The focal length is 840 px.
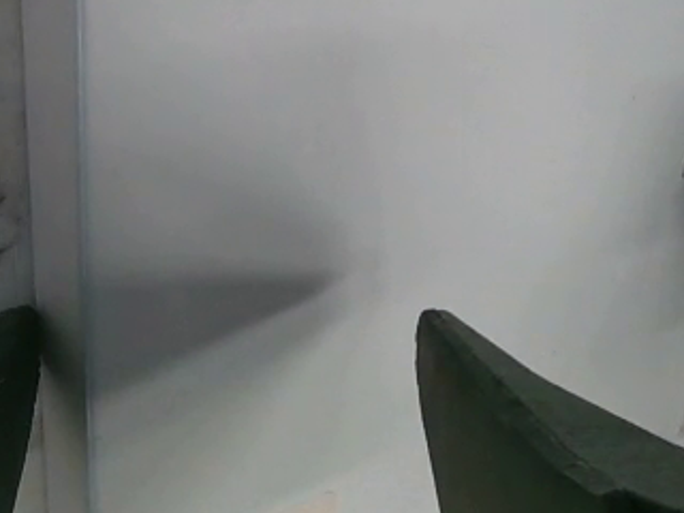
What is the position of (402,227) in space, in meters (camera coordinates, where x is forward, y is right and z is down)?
(0.172, 0.012, -0.006)

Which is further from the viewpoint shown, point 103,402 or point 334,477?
point 334,477

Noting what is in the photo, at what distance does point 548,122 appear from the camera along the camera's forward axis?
190 mm

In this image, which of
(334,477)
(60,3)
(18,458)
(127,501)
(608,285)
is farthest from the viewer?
(608,285)

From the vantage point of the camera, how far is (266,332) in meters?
0.159

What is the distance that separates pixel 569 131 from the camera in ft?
0.643

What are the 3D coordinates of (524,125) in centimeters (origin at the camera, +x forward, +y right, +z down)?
(18.4, 3.9, -2.9)

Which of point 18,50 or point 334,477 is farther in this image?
point 334,477

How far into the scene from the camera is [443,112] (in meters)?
0.165

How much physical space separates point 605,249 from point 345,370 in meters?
0.092

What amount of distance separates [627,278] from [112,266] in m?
0.168

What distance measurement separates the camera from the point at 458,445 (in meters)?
0.119

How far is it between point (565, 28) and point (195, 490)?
0.122 metres

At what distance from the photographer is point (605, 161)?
212 mm

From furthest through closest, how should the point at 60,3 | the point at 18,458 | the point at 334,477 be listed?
the point at 334,477
the point at 18,458
the point at 60,3

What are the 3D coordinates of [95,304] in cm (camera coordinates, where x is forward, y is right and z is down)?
(13.2, -4.0, 0.8)

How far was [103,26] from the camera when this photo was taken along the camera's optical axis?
4.47 inches

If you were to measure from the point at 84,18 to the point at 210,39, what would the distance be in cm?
2.1

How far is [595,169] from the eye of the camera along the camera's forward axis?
21.1 cm

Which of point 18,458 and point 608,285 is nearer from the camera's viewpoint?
point 18,458

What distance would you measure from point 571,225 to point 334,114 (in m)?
0.091

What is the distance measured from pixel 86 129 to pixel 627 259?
0.173 m

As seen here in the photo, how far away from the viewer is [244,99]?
0.134m
